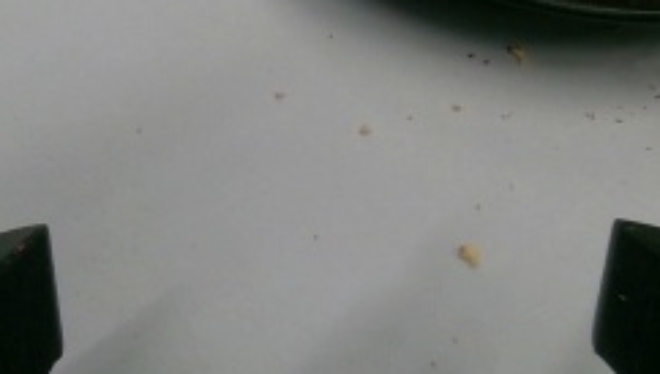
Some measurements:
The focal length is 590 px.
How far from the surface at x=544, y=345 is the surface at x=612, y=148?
6.2cm
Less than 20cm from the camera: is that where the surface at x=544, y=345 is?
yes
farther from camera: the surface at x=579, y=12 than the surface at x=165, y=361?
yes
